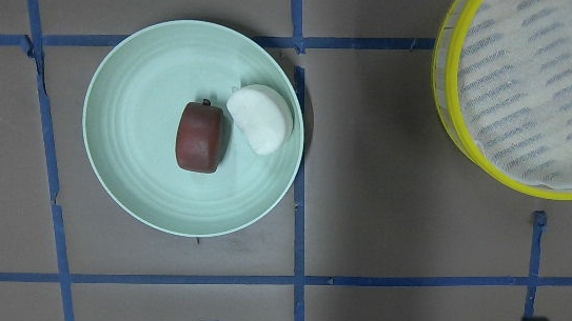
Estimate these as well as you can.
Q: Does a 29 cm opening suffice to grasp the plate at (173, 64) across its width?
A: yes
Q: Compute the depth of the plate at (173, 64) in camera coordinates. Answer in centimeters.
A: Depth: 44.8 cm.
